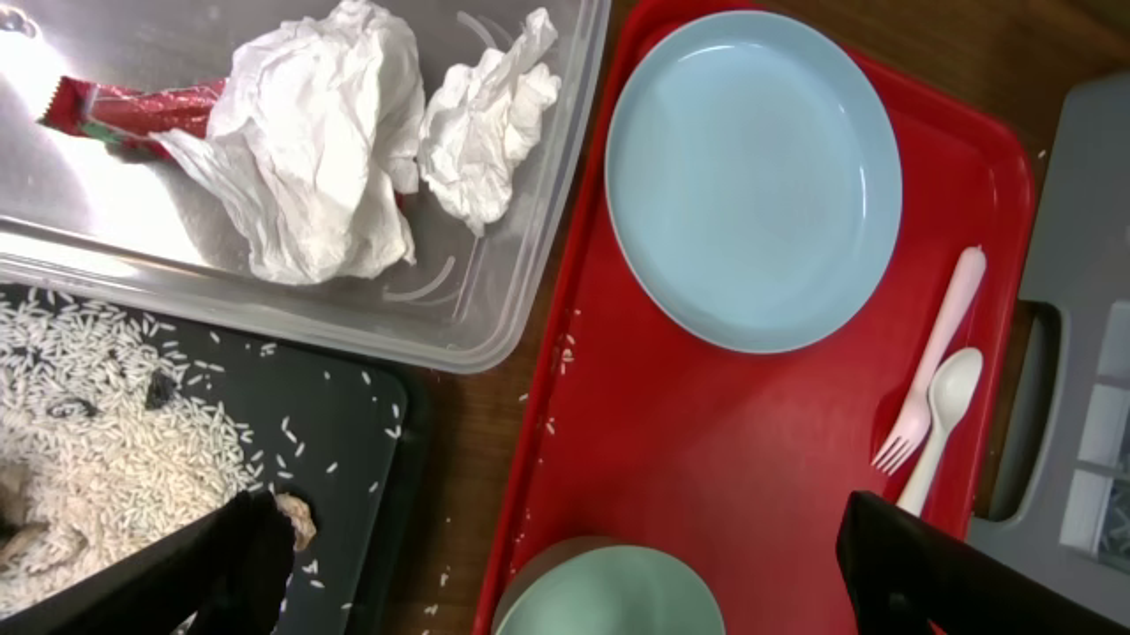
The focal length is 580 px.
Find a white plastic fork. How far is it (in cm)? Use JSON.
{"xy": [911, 424], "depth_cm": 35.1}
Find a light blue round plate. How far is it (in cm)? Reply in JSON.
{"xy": [754, 175], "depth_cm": 32.8}
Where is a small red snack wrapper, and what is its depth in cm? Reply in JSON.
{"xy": [108, 113], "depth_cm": 22.4}
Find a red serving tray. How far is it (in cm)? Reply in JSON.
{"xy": [700, 461], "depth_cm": 32.3}
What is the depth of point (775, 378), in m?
0.336
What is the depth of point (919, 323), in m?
0.364
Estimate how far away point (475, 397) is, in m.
0.290
